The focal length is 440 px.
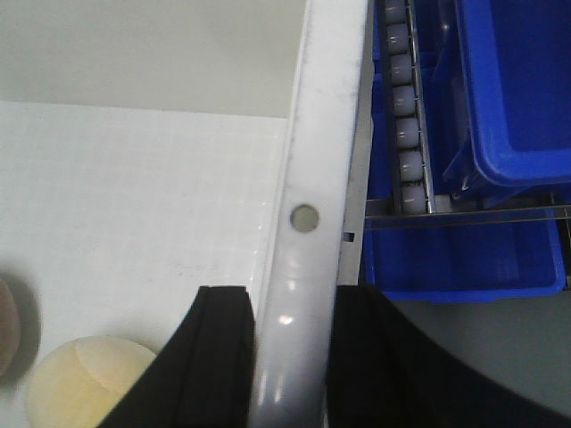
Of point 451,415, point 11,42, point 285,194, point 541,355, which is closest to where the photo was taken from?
point 451,415

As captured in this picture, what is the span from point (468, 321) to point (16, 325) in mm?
998

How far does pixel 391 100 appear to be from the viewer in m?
0.488

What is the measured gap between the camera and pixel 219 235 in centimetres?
32.9

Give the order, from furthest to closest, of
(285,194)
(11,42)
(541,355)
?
(541,355) > (11,42) > (285,194)

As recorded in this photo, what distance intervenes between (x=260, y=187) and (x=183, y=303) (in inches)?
3.99

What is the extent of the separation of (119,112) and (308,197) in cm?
32.3

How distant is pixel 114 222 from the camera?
348 mm

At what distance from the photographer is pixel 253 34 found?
25.1 cm

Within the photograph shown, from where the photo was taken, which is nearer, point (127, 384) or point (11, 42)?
point (127, 384)

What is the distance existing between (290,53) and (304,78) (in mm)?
175

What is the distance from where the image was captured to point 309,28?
10.4 cm

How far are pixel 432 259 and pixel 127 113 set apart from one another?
74.1 centimetres

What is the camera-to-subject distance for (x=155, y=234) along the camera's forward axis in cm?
33.9

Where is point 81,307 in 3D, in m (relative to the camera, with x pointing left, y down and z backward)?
(0.152, 0.081, -0.333)

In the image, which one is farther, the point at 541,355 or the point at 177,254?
the point at 541,355

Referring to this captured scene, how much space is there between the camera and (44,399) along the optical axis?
0.254 meters

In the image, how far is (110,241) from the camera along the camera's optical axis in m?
0.344

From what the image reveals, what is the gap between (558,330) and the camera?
1.027 m

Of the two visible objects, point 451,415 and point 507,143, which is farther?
point 507,143

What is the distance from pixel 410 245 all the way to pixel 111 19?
795 millimetres

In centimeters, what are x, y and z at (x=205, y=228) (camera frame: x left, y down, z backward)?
(6.0, 2.3, -33.3)

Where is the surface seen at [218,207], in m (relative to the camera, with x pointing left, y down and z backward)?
(0.051, 0.006, -0.336)
